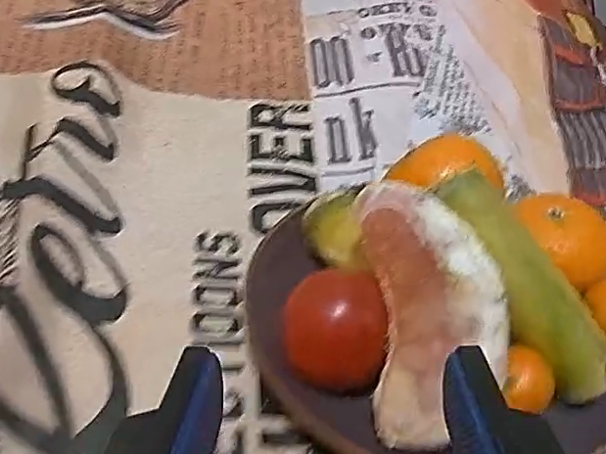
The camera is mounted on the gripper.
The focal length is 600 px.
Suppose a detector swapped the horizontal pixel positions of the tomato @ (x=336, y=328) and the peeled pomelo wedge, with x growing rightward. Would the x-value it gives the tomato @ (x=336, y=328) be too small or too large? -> Too large
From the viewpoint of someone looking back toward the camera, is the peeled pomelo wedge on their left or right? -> Left
